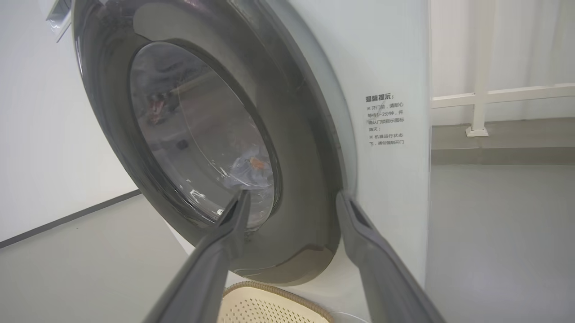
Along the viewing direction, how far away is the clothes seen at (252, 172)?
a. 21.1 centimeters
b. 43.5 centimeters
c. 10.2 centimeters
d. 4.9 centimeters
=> b. 43.5 centimeters
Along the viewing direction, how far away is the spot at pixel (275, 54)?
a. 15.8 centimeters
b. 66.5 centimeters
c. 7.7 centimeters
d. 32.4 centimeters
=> a. 15.8 centimeters
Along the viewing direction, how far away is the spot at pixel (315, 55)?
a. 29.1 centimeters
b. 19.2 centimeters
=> b. 19.2 centimeters
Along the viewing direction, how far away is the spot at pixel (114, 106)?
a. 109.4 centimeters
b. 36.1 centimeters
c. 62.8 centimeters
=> b. 36.1 centimeters
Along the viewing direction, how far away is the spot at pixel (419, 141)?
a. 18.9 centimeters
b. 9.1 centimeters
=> a. 18.9 centimeters
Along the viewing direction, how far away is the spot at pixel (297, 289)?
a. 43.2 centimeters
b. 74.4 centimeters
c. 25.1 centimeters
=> a. 43.2 centimeters
